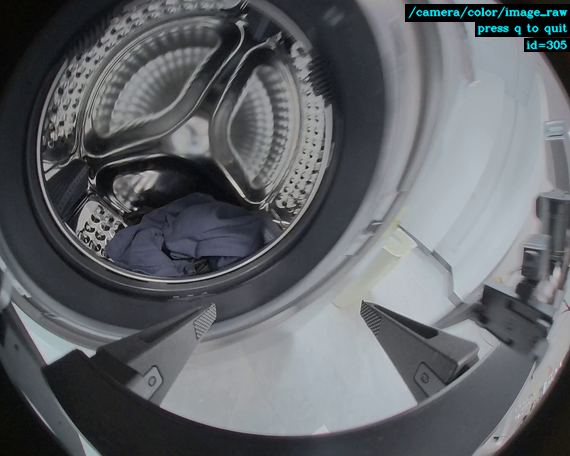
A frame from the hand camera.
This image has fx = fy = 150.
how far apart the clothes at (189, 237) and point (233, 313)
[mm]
~124 mm
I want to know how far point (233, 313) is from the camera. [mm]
~166 mm
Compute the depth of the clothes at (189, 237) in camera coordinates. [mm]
~204 mm
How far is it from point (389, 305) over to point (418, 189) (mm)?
~833 mm
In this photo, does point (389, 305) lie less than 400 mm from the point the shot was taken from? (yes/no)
No
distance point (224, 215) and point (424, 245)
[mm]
~2488 mm
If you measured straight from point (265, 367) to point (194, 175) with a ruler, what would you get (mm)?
~535 mm
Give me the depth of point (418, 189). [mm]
~151 mm
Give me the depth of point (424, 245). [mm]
~1650 mm
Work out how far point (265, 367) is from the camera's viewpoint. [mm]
~346 mm
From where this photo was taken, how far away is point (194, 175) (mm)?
~285 mm
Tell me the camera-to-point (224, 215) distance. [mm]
~227 mm
